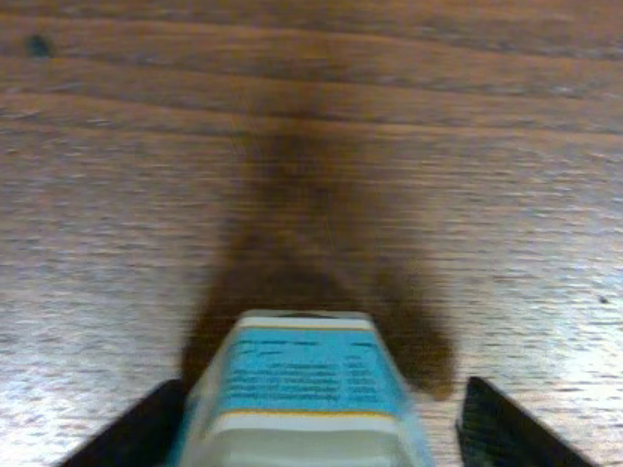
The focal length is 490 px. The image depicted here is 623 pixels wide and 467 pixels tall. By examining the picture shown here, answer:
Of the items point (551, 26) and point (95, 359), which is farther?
point (95, 359)

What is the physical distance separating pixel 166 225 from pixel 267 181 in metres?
0.02

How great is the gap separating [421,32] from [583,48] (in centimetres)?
2.9

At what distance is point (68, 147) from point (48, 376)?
4.9 cm

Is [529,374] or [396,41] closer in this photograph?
[396,41]

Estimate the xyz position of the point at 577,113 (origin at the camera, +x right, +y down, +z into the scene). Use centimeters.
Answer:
(4.9, -2.2, 8.7)

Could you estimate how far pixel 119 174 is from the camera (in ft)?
0.30

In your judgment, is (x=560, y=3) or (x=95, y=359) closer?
(x=560, y=3)

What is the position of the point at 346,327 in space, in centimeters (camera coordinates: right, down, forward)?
(0.7, 1.8, 9.2)

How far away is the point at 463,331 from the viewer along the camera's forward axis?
0.10 m

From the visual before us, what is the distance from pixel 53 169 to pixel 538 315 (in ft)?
0.33

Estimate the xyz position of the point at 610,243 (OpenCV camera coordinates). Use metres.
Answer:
(0.059, 0.002, 0.094)

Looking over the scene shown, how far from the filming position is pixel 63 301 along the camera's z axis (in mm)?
99

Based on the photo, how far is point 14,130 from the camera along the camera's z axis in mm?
89

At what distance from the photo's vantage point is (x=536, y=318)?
0.10 meters

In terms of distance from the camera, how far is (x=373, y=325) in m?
0.10

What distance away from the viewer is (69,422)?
0.11 m

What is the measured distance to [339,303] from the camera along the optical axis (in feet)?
0.32

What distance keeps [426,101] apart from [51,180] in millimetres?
70

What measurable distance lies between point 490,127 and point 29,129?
0.275 ft

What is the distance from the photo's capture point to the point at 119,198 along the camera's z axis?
0.09 metres
